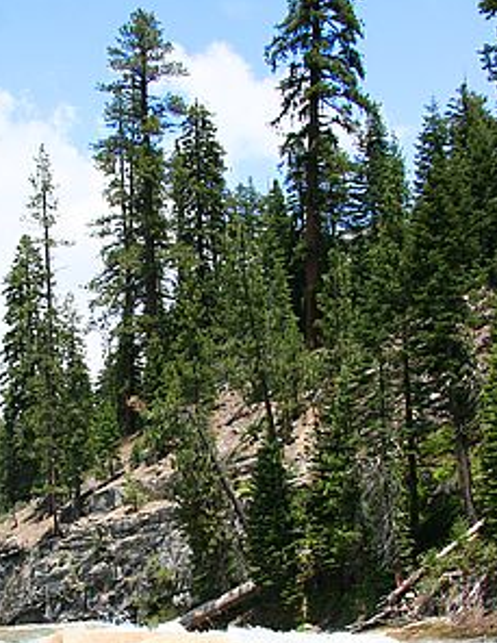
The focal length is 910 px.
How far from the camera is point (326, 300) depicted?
120 ft

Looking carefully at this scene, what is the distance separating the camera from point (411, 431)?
32932 mm

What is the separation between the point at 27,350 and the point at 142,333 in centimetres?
1167

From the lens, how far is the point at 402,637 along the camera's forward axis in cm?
2421

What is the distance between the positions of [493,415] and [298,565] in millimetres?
10661

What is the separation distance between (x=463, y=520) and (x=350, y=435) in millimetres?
5204

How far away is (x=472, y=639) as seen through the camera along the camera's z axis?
22603mm

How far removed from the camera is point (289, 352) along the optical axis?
3758 centimetres

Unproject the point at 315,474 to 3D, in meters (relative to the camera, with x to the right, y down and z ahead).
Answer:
(2.49, 5.67, 33.45)

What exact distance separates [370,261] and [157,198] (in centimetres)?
1624

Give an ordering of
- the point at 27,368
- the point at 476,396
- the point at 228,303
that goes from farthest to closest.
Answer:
the point at 27,368 → the point at 228,303 → the point at 476,396

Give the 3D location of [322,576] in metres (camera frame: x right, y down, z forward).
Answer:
(2.75, 9.44, 33.11)

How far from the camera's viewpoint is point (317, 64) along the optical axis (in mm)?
41549

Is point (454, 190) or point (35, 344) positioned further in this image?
point (35, 344)

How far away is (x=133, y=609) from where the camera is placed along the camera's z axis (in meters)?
40.3

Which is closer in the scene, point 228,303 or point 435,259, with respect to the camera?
point 435,259

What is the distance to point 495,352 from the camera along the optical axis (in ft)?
87.4

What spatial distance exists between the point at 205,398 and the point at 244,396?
3792mm

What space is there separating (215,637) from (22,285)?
168 feet

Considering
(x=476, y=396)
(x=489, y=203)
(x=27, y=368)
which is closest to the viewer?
(x=476, y=396)

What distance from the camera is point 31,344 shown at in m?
54.1

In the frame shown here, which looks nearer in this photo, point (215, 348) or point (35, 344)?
point (215, 348)

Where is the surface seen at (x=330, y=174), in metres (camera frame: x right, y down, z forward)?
(3.75, -6.61, 42.97)
